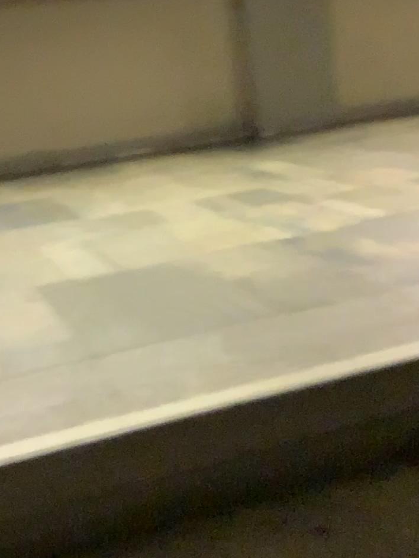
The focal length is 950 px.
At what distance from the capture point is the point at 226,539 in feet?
4.11

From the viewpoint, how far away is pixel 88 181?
3646 millimetres

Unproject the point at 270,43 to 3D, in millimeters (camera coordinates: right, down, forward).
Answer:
(287, -1110, 4480)

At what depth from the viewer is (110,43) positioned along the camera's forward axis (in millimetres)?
4284

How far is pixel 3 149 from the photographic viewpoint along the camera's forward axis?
13.7 ft

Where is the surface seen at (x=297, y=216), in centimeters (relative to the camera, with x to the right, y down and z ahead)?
(23, -16, 249)

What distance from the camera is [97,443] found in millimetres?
1218

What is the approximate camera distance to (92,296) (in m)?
1.92

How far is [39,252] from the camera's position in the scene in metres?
2.41

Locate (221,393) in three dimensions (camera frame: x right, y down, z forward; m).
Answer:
(0.02, 0.16, 1.31)

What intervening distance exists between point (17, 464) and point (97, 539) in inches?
6.5

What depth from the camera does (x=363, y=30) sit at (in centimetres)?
461

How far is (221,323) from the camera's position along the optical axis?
64.7 inches
